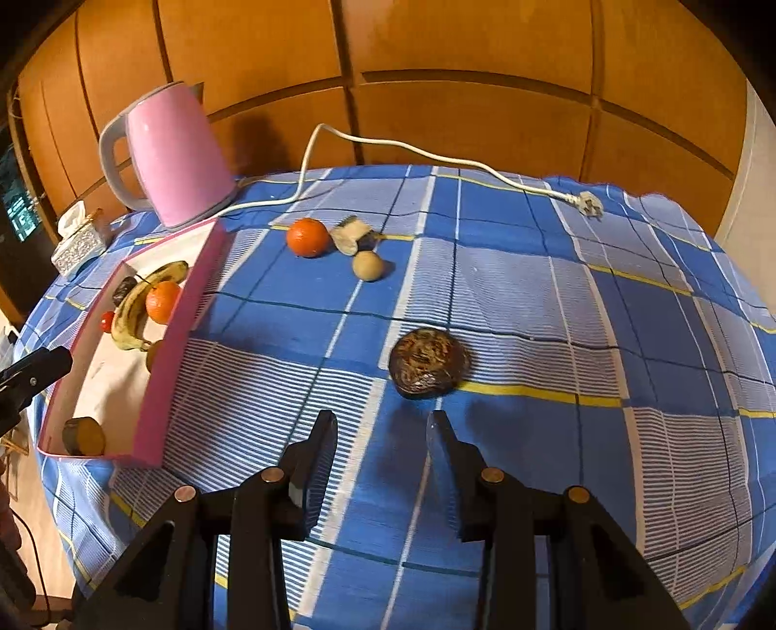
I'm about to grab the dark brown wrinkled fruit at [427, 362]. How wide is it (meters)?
0.044 meters.
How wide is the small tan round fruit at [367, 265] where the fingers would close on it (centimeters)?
2.5 centimeters.
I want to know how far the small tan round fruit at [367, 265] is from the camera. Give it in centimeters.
23.3 centimeters.
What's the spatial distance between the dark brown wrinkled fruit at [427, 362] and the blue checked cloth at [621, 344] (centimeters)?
16.4 centimeters.
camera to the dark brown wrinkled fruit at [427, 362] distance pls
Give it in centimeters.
16.2 centimeters.
